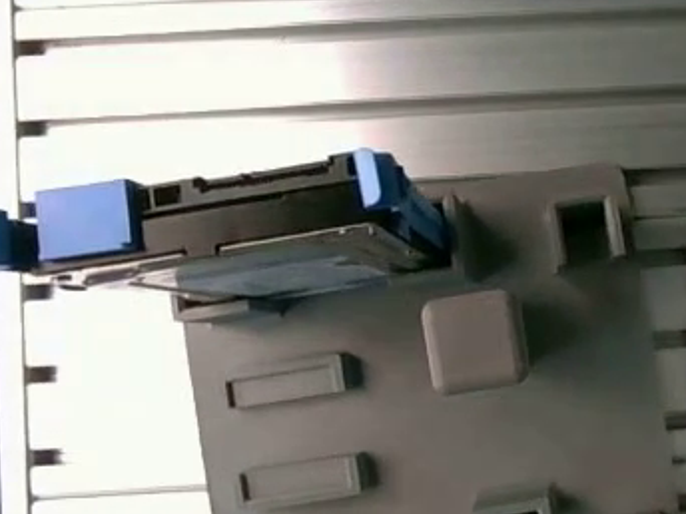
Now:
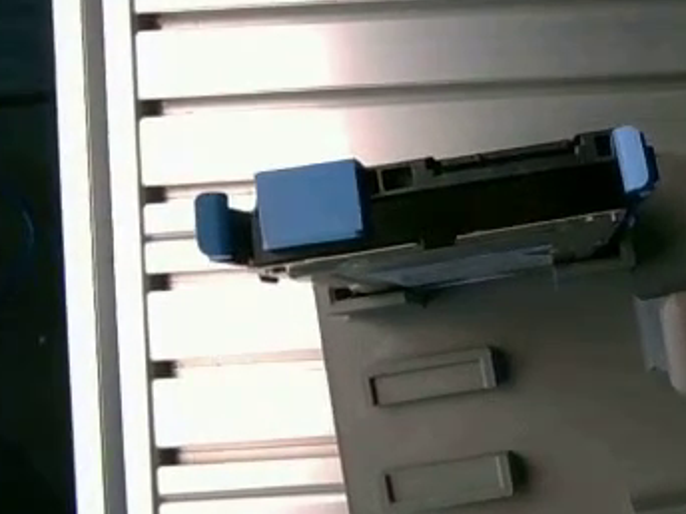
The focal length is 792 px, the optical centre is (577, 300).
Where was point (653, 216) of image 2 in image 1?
[500, 229]
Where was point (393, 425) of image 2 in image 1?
[250, 427]
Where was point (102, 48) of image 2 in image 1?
out of view
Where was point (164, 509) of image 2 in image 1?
[37, 507]
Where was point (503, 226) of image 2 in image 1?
[261, 238]
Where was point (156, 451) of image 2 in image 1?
[31, 452]
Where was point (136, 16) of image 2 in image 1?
[17, 43]
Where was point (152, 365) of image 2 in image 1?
[28, 371]
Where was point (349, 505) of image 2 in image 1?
[210, 503]
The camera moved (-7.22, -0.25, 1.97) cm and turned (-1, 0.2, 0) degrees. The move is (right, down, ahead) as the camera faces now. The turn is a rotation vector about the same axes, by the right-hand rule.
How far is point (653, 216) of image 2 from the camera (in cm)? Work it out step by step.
Same point in image 1: (500, 229)
Lens distortion: small
With the camera's turn undone = (500, 229) rotated by (1, -0.2, 0) degrees = (497, 215)
Shift in x = 497 - 653 = -156 px
Pixels from centre = 497 - 577 = -80 px
Depth = (focal length · move right - pixels from centre · move ahead) / shift = (792 · (-7.22) - (-80) · 1.97) / (-156) = (-5718.24 - (-157.6)) / (-156) = -5560.64 / (-156) = 35.6 cm
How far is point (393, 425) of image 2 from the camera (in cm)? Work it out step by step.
Same point in image 1: (250, 427)
Lens distortion: small
With the camera's turn undone = (250, 427) rotated by (1, -0.2, 0) degrees = (248, 413)
Shift in x = 248 - 393 = -145 px
Pixels from centre = 248 - 577 = -329 px
Depth = (focal length · move right - pixels from centre · move ahead) / shift = (792 · (-7.22) - (-329) · 1.97) / (-145) = (-5718.24 - (-648.13)) / (-145) = -5070.11 / (-145) = 35.0 cm
